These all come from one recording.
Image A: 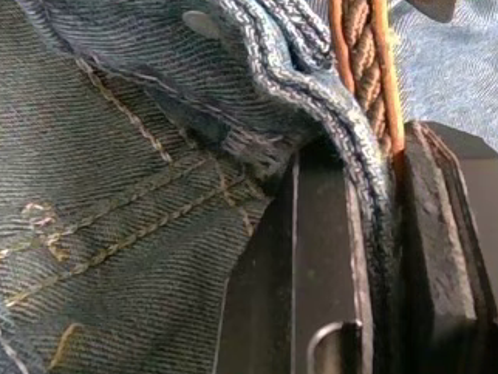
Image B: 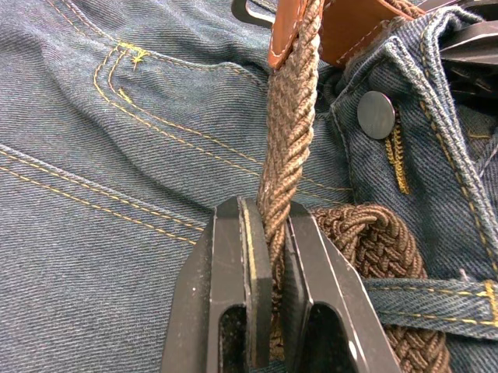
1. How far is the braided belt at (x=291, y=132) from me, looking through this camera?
7.2cm
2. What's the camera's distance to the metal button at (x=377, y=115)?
10.5cm
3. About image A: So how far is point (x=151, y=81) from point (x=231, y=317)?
5.0cm
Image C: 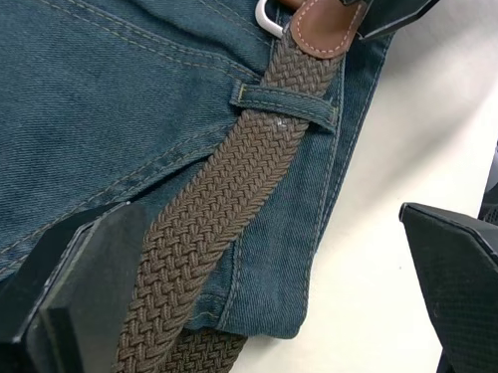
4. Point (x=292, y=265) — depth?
16.7cm
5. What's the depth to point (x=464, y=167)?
24.9cm
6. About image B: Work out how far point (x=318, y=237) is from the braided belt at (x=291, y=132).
2.5cm
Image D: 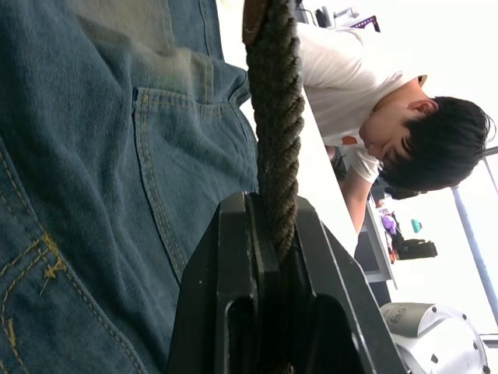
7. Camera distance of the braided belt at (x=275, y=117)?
6.9cm
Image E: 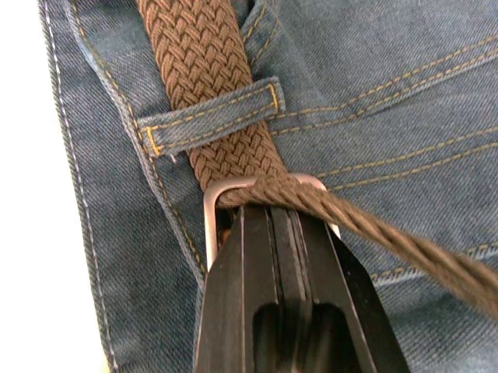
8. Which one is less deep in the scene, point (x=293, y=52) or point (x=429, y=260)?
Point (x=429, y=260)
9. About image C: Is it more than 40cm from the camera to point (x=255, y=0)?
No
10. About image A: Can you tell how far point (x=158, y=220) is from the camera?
10.9cm
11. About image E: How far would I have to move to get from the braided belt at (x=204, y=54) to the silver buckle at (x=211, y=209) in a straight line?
5.1cm
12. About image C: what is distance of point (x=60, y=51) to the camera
17.4cm
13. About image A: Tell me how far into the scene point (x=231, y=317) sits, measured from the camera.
6.2cm
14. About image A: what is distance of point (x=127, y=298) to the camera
10.0cm
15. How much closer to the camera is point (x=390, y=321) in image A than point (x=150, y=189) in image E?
3.4cm
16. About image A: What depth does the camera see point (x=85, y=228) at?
10.5cm
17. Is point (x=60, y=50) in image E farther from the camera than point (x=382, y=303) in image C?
No
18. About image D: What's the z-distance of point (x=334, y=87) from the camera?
81.5cm
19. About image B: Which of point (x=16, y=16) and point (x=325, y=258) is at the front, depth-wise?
Point (x=325, y=258)
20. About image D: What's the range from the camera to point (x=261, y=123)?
7.3cm
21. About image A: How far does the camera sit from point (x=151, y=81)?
10.0cm
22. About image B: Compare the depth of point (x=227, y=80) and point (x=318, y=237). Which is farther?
Point (x=227, y=80)
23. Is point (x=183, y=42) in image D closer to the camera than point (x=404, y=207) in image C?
No
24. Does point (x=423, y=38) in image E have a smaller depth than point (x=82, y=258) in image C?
No
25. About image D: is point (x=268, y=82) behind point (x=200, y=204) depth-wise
No
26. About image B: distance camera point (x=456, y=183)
8.5cm
